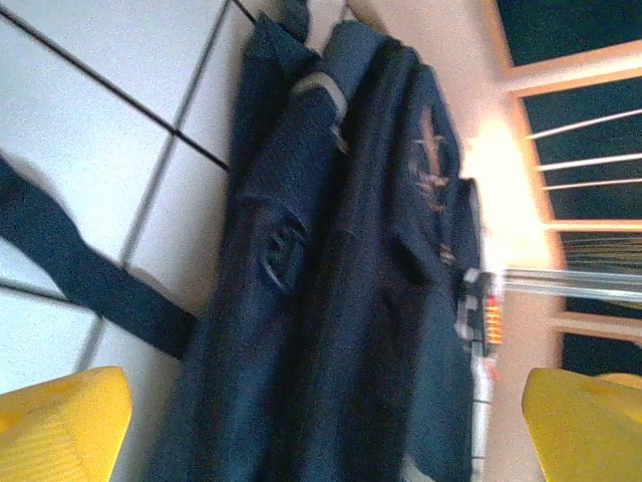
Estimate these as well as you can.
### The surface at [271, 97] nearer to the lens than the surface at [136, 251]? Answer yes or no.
No.

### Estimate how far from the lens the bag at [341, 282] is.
Around 204 mm.

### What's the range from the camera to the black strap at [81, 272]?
Around 178 mm.

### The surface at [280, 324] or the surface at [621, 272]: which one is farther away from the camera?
The surface at [621, 272].

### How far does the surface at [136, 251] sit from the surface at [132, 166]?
Around 43 mm.

